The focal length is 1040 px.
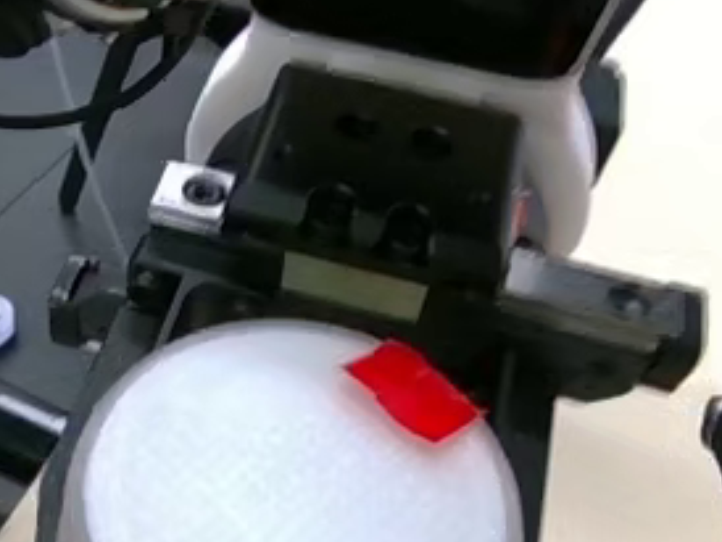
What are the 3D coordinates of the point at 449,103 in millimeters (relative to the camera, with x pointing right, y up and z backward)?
(11, 21, -137)

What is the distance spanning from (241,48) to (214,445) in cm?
7.3

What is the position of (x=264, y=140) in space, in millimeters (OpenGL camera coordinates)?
(-13, 17, -135)

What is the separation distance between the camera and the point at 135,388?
3.72 inches

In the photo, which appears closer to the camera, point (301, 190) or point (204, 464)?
point (204, 464)

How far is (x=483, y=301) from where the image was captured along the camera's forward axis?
13.0 cm

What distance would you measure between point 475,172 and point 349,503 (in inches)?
2.22

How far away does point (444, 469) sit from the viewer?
9.3 centimetres

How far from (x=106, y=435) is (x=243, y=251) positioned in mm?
46

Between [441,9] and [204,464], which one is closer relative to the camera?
[204,464]

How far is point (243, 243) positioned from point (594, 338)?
4.5 centimetres

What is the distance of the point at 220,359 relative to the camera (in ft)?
0.32

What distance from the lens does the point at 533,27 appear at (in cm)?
12.3

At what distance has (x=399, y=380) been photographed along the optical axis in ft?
0.32

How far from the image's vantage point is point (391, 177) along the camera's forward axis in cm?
13.4

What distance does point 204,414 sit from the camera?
9.3 centimetres
